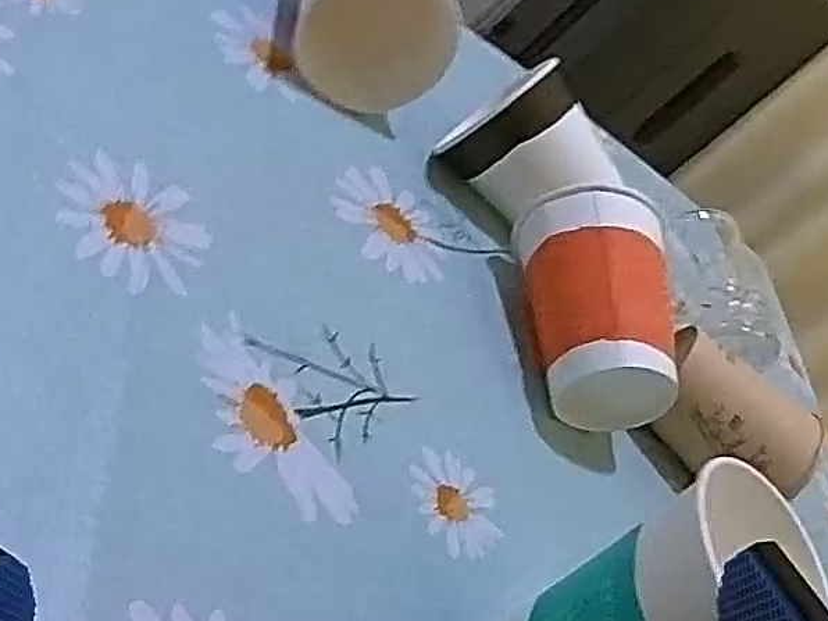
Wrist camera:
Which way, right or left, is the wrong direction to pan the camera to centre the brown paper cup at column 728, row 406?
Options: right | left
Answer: left
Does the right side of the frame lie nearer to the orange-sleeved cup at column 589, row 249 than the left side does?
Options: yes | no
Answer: yes
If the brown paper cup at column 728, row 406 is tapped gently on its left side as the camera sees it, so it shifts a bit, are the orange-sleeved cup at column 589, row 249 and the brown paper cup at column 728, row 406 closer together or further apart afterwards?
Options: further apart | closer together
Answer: further apart
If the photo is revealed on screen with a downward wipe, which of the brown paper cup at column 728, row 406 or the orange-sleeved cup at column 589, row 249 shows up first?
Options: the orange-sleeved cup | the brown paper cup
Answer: the orange-sleeved cup
